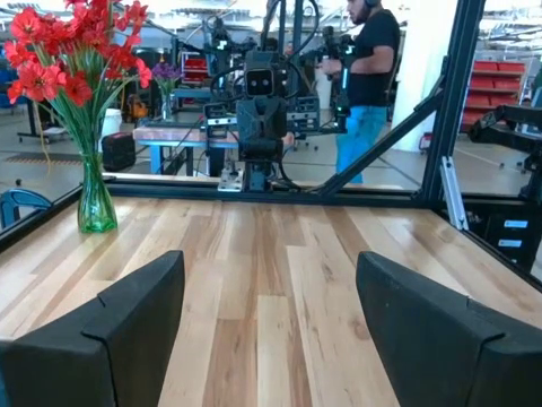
- Depth-wise, how much farther is pixel (496,84) than pixel (478,285)? [cm]
- It's 386.1 cm farther away.
- How long would a straight line from pixel (424,226) to pixel (478,285) be? [cm]
- Looks like 21.1 cm.
- How far back from the lens is pixel (286,129)? [cm]
- I'd say 58.0 cm.
- How far off is pixel (289,190) from whoever took this picture? [cm]
- 81.1 cm from the camera.
- How much is the distance from pixel (201,268) to pixel (286,129)? [cm]
- About 25.1 cm.
- the camera and pixel (424,226) less than 39 cm apart? Reply YES or NO.
- NO
